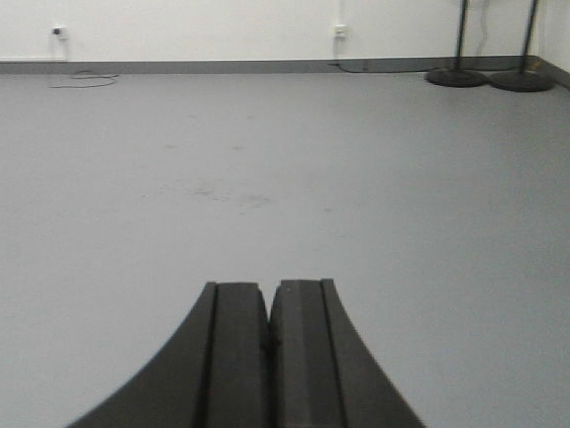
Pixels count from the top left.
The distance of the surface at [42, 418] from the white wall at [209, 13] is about 3.05 meters.
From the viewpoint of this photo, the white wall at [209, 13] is 3.53 meters away.
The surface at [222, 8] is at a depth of 3.51 meters.
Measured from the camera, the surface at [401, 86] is 3.34 meters away.
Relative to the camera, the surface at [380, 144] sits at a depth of 2.51 meters.
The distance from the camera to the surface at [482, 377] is 1.25 meters.
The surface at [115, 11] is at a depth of 3.54 meters.
